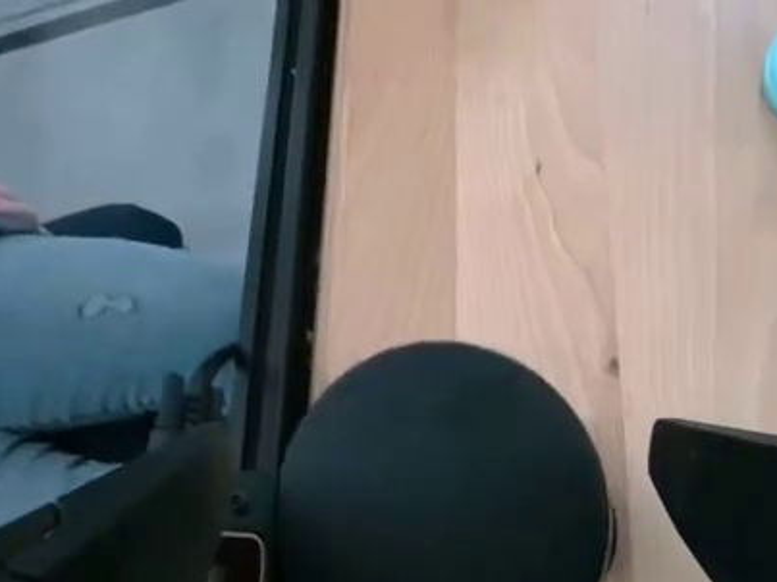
the black round cap lateral offset from jaws:
0.3 centimetres left.
the black round cap camera depth:
8.5 centimetres.
